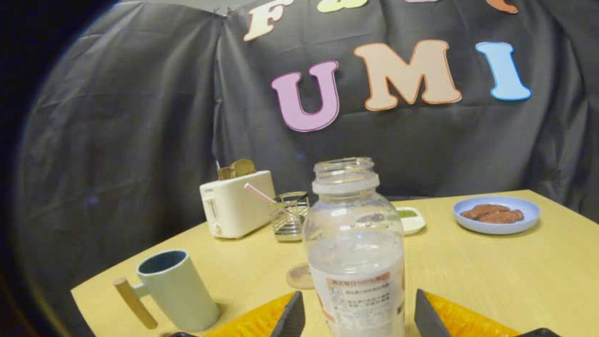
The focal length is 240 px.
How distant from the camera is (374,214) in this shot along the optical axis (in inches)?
4.54

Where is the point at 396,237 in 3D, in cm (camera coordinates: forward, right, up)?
(11.3, 5.1, -4.2)

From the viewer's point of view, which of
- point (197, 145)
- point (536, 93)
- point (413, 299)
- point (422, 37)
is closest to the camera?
point (413, 299)

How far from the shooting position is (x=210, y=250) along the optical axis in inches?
21.36

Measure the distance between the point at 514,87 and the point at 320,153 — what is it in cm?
80.4

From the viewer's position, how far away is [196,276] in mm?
243

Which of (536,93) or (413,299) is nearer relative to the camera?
(413,299)

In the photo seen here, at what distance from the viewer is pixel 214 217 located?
0.603m

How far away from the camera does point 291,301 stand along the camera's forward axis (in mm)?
120

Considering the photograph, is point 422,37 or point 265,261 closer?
point 265,261

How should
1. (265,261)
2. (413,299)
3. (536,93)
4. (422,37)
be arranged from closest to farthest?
(413,299), (265,261), (536,93), (422,37)

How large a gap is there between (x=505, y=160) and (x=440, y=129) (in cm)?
25.8

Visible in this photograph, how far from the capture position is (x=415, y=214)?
46.4cm

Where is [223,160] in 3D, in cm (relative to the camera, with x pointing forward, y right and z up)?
(119.0, -39.8, 6.0)

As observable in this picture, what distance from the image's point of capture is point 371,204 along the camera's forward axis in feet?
0.389

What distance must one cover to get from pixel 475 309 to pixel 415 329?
7.4 centimetres

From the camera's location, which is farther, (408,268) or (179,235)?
(179,235)

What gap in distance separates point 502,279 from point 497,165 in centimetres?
59.7

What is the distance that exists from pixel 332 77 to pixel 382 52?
0.733 ft

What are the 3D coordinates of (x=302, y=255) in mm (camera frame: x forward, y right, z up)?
(401, -1, -179)

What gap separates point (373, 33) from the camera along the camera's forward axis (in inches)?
30.82

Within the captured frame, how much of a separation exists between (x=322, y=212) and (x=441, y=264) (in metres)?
0.259

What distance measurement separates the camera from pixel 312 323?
20.7 centimetres
